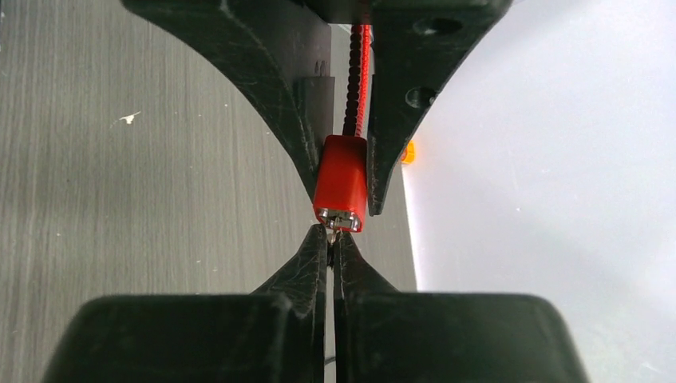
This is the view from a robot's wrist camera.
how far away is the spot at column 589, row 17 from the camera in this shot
65.4 cm
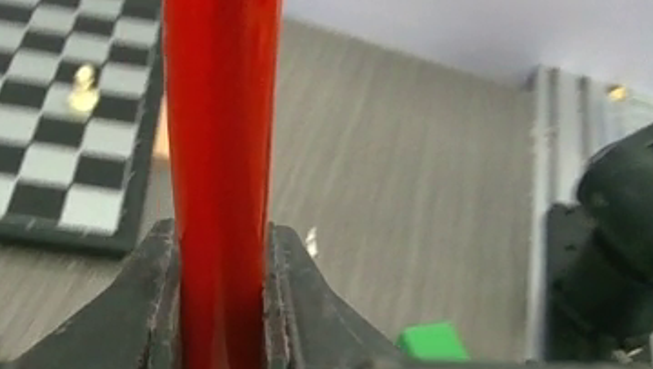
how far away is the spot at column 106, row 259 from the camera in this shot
49.8 cm
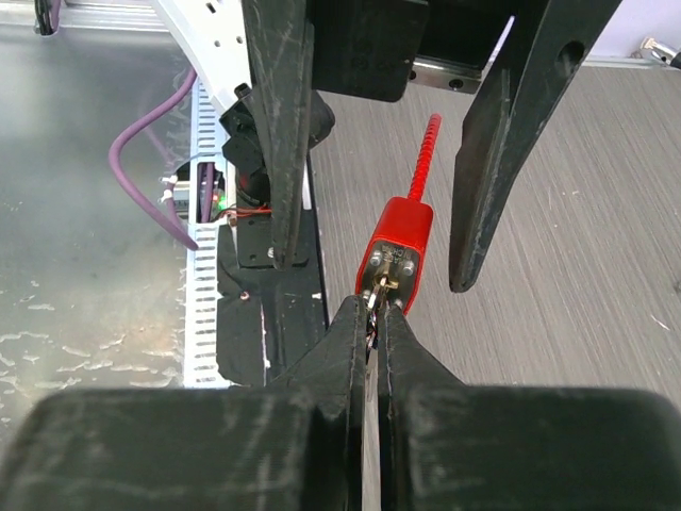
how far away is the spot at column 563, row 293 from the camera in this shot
49.5 cm
